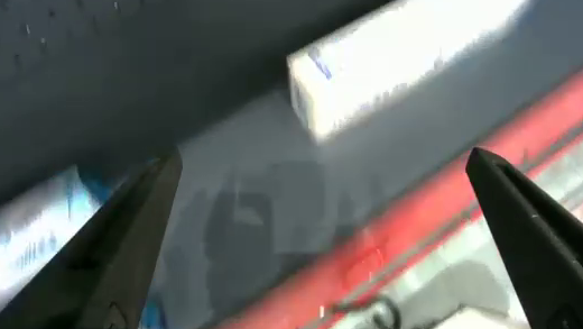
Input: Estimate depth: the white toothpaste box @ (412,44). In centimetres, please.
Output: 26.5 centimetres.
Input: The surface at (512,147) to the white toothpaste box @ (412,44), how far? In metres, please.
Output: 0.119 metres.
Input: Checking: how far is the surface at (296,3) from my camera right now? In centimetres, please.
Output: 37.0 centimetres.
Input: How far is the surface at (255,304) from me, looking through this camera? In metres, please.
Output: 0.251 metres.
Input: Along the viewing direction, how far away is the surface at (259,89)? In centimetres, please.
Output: 32.9 centimetres.
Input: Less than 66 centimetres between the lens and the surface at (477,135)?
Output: Yes.
